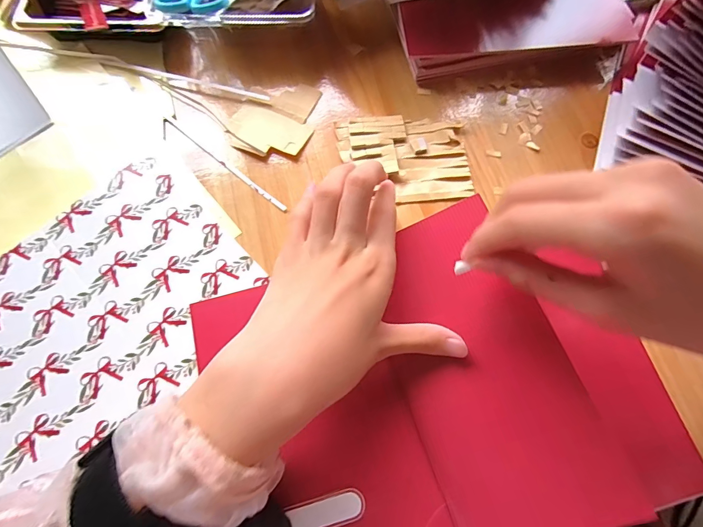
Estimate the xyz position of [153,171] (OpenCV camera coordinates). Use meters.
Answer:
(-0.138, -0.064, 0.260)

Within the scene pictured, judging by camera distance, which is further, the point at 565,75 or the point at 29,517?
the point at 565,75

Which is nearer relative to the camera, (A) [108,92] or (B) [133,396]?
(B) [133,396]

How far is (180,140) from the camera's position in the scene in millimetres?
271

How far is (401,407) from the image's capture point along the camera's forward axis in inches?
8.23

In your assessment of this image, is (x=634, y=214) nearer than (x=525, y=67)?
Yes

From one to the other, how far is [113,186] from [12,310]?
3.81 inches

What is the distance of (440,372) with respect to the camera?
0.686ft

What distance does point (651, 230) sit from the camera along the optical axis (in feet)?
0.363

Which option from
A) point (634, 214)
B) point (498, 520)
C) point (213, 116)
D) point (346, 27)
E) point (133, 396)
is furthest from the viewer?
point (346, 27)

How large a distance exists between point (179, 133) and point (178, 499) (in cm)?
23.9

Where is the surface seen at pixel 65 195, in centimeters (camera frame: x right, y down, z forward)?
(-19.4, -4.6, 25.3)

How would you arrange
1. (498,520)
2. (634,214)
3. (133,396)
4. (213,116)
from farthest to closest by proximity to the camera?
(213,116) → (133,396) → (498,520) → (634,214)

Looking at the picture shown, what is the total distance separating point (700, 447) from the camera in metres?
0.205

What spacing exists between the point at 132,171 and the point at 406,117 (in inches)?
7.86

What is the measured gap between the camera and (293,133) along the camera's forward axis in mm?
272

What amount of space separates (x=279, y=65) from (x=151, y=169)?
0.425 feet

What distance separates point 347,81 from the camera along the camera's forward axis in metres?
0.291

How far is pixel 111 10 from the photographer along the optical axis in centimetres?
29.2

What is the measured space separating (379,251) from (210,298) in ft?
0.373

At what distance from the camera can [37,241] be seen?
0.798ft

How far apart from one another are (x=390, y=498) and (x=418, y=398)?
0.053 m

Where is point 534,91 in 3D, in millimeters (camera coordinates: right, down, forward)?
(140, -132, 285)
